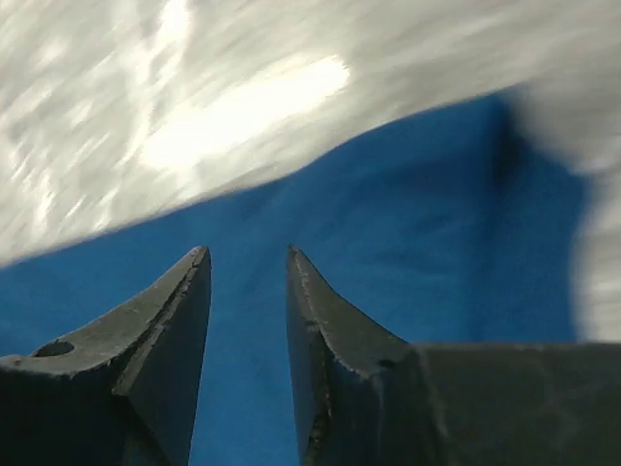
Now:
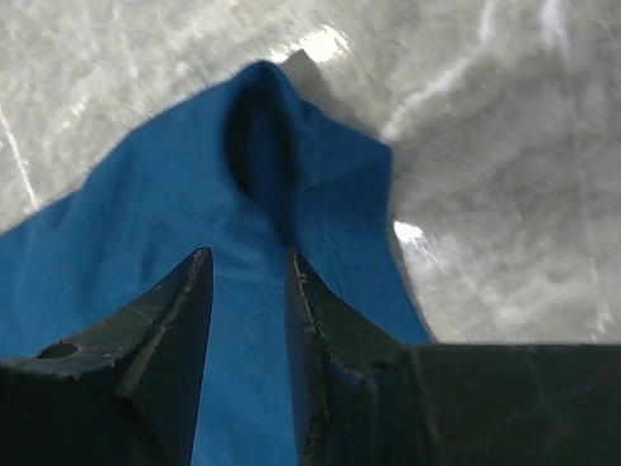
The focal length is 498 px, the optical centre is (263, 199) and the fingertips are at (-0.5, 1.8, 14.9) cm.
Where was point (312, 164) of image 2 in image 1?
[517, 186]
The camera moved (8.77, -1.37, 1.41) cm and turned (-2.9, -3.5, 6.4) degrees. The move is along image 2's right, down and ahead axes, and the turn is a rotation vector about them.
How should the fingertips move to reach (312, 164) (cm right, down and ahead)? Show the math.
Same point in image 1: (517, 186)
Lens distortion: small
With the camera's turn undone = (517, 186) rotated by (2.9, 3.5, -6.4) degrees = (553, 129)
Shift in x = 553 - 312 = 241 px
Pixels from centre = 553 - 263 = 290 px
Depth = (focal length * move right - pixels from centre * move ahead) / shift = (498 * 8.77 - 290 * 1.41) / 241 = (4367.46 - 408.9) / 241 = 3958.56 / 241 = 16.4 cm
Right of the camera = (x - centre x) * depth / focal length = (312 - 263) * 16.4 / 498 = 1.6 cm
Down from the camera = (y - centre y) * depth / focal length = (164 - 199) * 16.4 / 498 = -1.2 cm
From the fingertips = (right, down, depth) - fingertips = (1.6, -1.2, 16.4) - (-0.5, 1.8, 14.9) = (2.1, -3.0, 1.5) cm
Between the fingers? no
